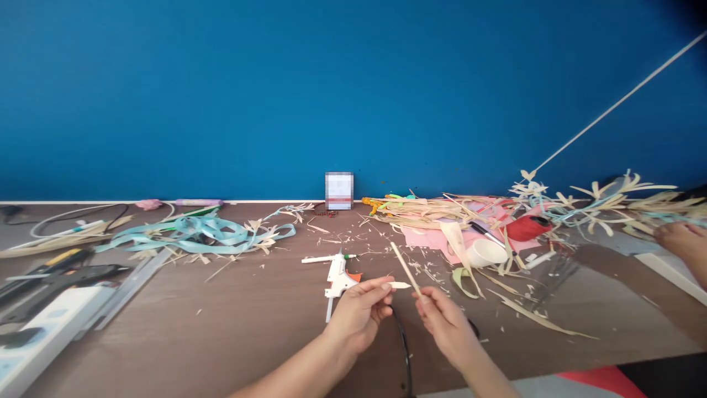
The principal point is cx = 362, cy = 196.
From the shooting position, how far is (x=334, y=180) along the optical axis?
0.473 meters

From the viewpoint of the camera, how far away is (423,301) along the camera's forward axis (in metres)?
0.269

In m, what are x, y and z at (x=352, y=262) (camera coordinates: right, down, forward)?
(-0.022, 0.200, 0.408)

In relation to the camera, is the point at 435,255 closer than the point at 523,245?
Yes

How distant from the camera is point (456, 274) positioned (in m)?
0.391

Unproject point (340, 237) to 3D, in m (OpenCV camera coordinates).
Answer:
(-0.057, 0.140, 0.460)

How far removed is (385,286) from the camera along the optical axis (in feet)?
0.899

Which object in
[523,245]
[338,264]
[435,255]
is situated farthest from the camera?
[523,245]

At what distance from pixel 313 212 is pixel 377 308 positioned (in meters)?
0.343

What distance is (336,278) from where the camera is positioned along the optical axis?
1.164ft

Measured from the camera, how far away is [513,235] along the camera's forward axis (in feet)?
1.635

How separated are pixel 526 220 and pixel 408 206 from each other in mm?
298

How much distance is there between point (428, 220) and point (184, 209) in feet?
2.229

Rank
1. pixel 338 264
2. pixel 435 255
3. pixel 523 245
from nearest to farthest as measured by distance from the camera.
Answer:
pixel 338 264, pixel 435 255, pixel 523 245

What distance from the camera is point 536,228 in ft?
1.484

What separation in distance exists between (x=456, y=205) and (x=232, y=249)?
61.2 cm

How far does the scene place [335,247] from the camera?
438 millimetres

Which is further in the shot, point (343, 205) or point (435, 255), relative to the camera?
point (343, 205)

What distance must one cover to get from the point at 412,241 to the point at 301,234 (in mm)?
289

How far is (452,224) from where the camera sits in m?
0.486

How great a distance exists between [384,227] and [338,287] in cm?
22.6

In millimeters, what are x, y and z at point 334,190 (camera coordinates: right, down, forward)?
(-75, -20, 478)
